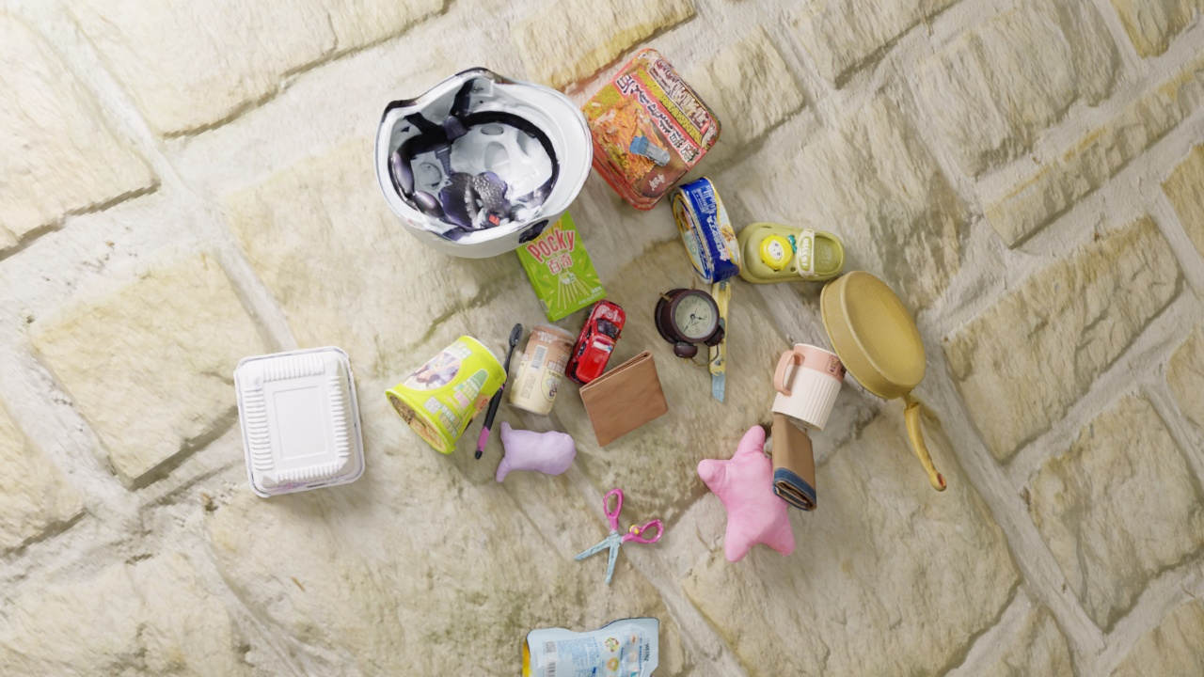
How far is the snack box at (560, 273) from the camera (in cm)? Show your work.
Opposite edges: (545, 230), (583, 308)
Real size ≈ 11.8 cm
Apparent size = √((583 - 545)² + (308 - 230)²) = 87 px
Focal length ≈ 860 px
Depth = focal length · real size / apparent size = 860 · 11.8 / 87 = 116.6 cm
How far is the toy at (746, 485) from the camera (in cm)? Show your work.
Opposite edges: (747, 429), (789, 555)
Real size ≈ 18.8 cm
Apparent size = √((789 - 747)² + (555 - 429)²) = 133 px
Depth = focal length · real size / apparent size = 860 · 18.8 / 133 = 121.6 cm
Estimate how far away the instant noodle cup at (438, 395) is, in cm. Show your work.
Opposite edges: (411, 429), (499, 361)
Real size ≈ 13.9 cm
Apparent size = √((499 - 411)² + (429 - 361)²) = 111 px
Depth = focal length · real size / apparent size = 860 · 13.9 / 111 = 107.7 cm
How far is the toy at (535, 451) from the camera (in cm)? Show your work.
Opposite edges: (504, 451), (576, 451)
Real size ≈ 9.5 cm
Apparent size = 576 - 504 = 72 px
Depth = focal length · real size / apparent size = 860 · 9.5 / 72 = 113.5 cm
